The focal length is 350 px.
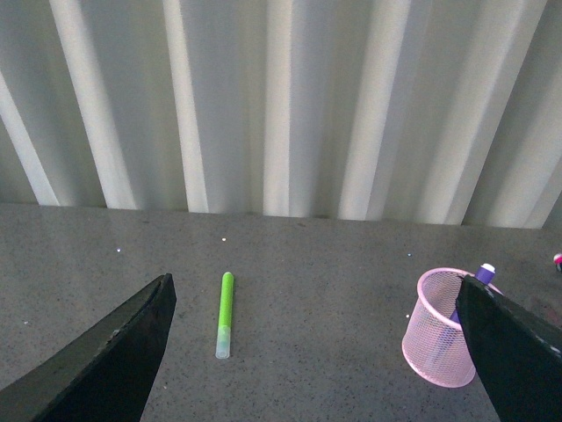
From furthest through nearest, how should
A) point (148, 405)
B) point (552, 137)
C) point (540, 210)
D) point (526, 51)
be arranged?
1. point (540, 210)
2. point (552, 137)
3. point (526, 51)
4. point (148, 405)

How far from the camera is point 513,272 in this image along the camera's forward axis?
1.831 ft

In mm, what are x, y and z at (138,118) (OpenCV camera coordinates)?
(-246, -169, 602)

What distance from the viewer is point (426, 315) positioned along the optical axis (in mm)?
356

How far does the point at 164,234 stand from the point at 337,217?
0.330 m

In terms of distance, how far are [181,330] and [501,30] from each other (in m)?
0.591

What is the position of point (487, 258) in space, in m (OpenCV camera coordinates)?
(0.348, 0.072, 0.584)

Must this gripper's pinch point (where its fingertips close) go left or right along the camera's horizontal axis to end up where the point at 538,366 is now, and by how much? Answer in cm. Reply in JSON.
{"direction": "right", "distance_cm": 4.4}

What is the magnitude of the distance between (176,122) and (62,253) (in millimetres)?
277

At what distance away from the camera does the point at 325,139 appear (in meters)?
0.612

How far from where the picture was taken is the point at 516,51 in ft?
1.645

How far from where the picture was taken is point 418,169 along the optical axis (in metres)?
0.646

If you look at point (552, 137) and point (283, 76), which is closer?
point (283, 76)

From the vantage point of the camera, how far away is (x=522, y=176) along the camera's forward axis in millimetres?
625

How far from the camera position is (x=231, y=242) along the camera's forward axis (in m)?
0.595

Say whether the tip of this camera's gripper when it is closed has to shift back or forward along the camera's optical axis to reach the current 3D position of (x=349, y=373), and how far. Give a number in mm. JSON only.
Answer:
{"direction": "forward", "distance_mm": 289}

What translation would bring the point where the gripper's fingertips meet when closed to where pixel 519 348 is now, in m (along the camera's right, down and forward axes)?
(0.044, 0.008, -0.025)

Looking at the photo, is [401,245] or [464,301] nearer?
[464,301]

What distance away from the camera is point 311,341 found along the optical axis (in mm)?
425

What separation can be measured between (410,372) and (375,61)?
42.3 centimetres

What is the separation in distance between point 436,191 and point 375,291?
26.0 cm

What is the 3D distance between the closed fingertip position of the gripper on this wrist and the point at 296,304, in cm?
38.7

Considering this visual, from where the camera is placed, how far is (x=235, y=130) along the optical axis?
2.013 ft

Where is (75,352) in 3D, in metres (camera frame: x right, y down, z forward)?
(-0.040, 0.026, 0.067)

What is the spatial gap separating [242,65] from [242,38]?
0.040 metres

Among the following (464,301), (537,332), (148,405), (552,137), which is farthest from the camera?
(552,137)

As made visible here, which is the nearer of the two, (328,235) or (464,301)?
(464,301)
